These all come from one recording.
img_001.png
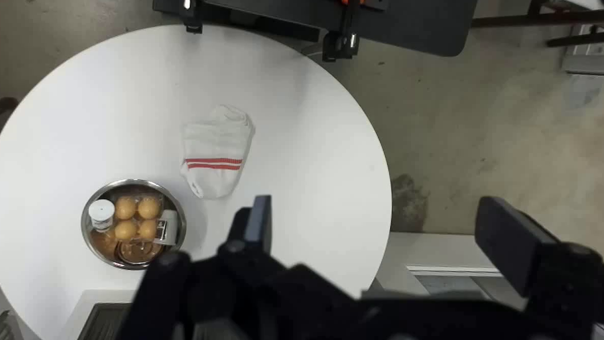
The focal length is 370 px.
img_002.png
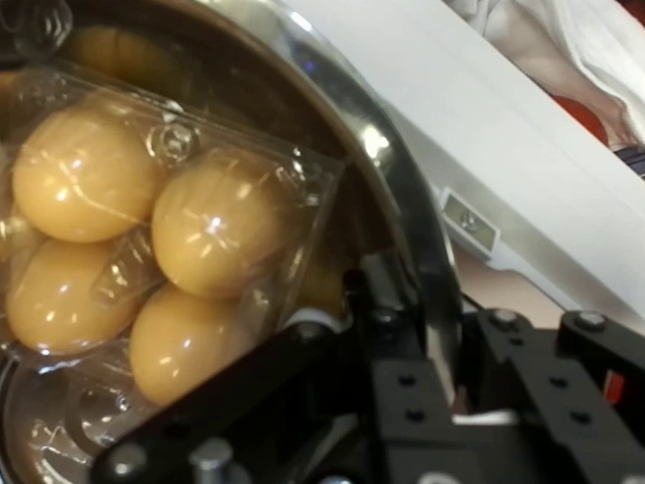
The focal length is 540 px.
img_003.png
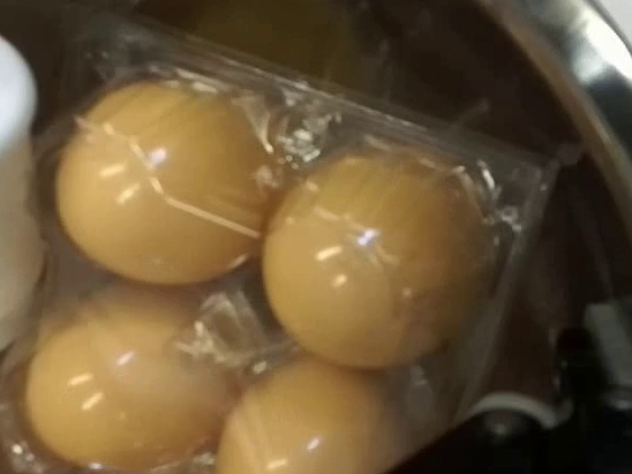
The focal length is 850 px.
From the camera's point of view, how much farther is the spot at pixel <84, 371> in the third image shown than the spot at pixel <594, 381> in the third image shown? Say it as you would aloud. three inches
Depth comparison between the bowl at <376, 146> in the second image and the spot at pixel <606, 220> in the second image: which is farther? the spot at pixel <606, 220> in the second image
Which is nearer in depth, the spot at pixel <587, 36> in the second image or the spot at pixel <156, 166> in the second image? the spot at pixel <156, 166> in the second image
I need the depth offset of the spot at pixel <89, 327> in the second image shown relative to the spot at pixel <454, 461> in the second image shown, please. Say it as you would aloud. four inches
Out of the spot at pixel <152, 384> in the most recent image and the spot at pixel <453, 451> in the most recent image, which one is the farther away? the spot at pixel <152, 384> in the most recent image
